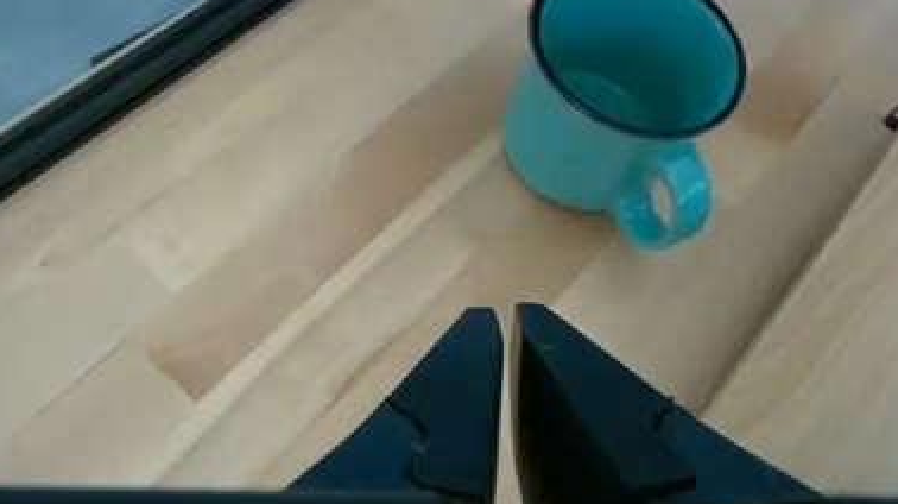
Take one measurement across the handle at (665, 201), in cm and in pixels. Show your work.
Real size ≈ 4.2 cm
Edge pixels: (642, 166), (688, 235)
Apparent size = √((688 − 642)² + (235 − 166)²) = 83 px
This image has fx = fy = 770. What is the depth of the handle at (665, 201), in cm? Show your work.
Distance from the camera = focal length × real size ÷ apparent size = 770 × 4.2 ÷ 83 = 39.0 cm
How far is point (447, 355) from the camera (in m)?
0.086
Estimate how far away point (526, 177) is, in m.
0.434
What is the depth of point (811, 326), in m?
0.387
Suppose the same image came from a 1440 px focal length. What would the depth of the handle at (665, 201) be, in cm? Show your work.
Distance from the camera = focal length × real size ÷ apparent size = 1440 × 4.2 ÷ 83 = 72.9 cm
